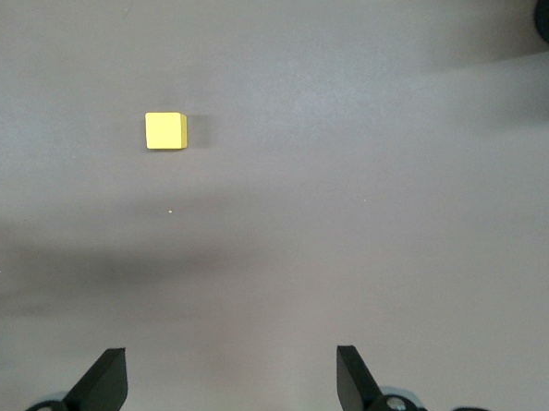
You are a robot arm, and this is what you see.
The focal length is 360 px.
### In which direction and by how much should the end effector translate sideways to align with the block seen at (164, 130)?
111 mm to the left

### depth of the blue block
not found

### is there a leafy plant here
no

